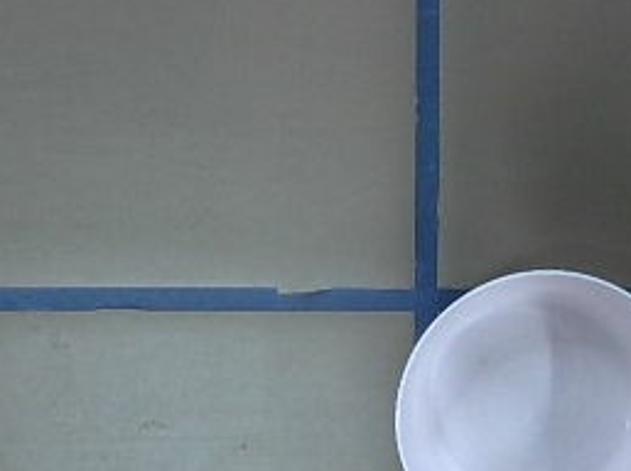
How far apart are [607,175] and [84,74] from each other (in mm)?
225

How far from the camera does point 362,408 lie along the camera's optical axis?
1.605 ft

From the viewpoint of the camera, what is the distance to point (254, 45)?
1.596 ft

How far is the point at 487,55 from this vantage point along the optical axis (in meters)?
0.48

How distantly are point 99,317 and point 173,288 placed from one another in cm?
3.4

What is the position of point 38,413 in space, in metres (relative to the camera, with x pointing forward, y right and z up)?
(0.498, -0.120, -0.078)

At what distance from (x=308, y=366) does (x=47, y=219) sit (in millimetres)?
128

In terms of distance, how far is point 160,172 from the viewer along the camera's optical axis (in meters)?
0.49

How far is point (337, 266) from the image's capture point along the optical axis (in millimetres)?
488

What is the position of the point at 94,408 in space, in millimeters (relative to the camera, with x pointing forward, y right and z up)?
(496, -96, -75)

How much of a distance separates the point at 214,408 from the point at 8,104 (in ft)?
0.51

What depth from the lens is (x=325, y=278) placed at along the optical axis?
1.602 feet

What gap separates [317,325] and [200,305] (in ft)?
0.17

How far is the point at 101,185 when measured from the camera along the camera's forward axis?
1.616 feet

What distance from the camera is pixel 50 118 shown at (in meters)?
0.49

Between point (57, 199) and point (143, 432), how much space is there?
107mm

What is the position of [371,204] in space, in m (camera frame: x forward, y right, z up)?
(0.486, 0.024, 0.013)

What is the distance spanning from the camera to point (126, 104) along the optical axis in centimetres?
49.1
